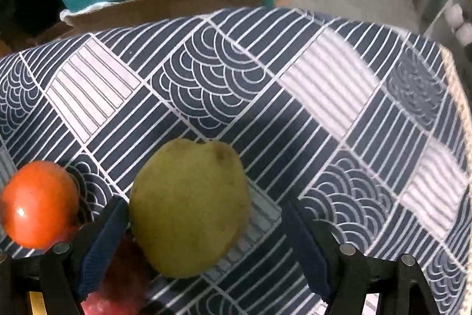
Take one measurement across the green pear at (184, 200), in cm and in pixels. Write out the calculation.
Actual span ≈ 6.2 cm
Edges: (146, 163), (232, 246)
Span in pixels = √((232 - 146)² + (246 - 163)²) = 120 px
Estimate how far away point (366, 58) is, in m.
0.167
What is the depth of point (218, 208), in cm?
10.5
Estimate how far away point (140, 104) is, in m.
0.182
